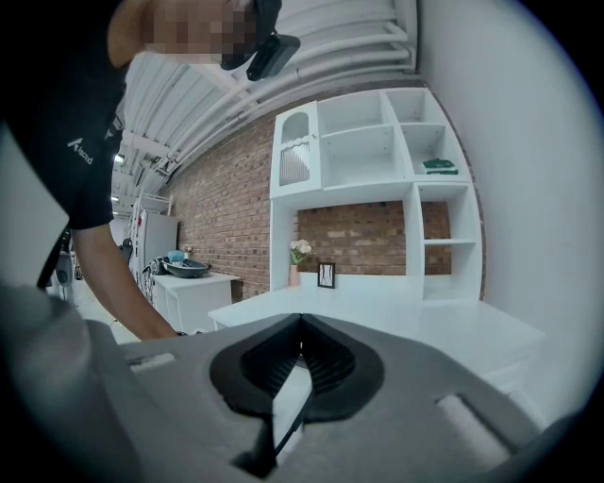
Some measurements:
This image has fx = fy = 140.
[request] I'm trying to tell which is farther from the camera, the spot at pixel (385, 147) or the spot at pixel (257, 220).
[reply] The spot at pixel (257, 220).
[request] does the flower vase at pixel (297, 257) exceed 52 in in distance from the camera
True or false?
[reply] False.
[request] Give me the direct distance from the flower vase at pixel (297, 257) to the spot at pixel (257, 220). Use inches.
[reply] About 23.6 in.
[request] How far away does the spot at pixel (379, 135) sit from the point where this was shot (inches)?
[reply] About 24.9 in.
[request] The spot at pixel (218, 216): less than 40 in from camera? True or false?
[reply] False.
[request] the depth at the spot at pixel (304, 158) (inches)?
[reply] About 28.3 in.
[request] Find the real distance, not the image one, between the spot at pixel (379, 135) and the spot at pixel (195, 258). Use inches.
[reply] About 91.1 in.
